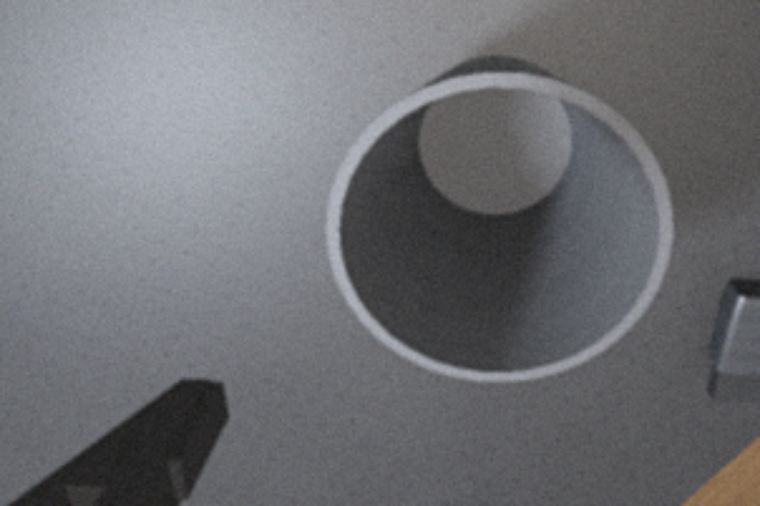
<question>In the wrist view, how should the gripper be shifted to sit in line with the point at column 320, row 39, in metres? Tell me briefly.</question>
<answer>Just 0.058m to the left and 0.035m up.</answer>
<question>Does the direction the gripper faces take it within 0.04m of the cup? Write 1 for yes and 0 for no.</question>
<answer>1</answer>
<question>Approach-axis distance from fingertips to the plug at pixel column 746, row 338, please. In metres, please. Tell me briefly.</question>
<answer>Approx. 0.118m.</answer>
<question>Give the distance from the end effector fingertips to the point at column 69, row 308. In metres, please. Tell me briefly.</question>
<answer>The gap is 0.229m.</answer>
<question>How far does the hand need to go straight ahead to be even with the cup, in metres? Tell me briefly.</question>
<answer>0.123m from the fingertips.</answer>
